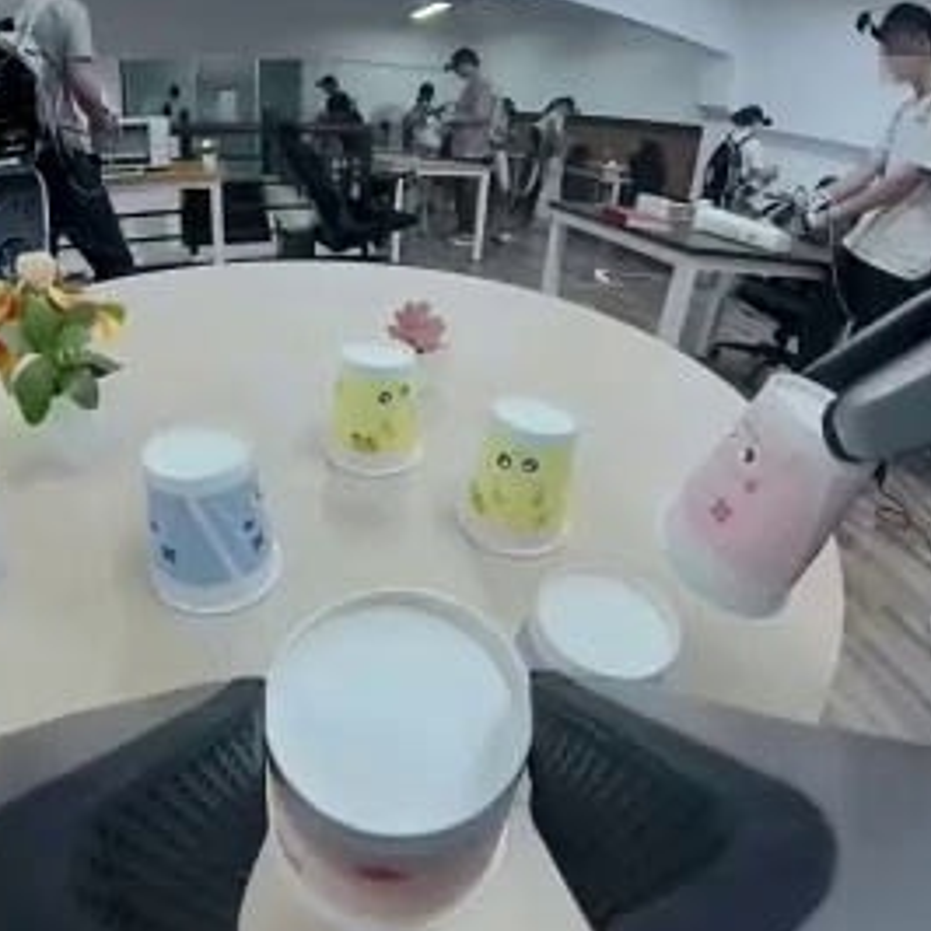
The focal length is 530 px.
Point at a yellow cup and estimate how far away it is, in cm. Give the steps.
Pixel: (372, 421)
Opposite edges: (372, 344), (372, 474)
Apparent size = 474 − 344 = 130 px
Physical size ≈ 9.2 cm
Depth = focal length × physical size ÷ apparent size = 530 × 9.2 ÷ 130 = 37.5 cm
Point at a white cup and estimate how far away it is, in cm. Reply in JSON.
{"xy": [393, 694], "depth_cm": 9.2}
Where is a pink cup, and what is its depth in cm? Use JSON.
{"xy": [768, 495], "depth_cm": 17.0}
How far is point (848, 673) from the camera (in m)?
1.020
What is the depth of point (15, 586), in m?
0.259
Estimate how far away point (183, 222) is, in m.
3.429
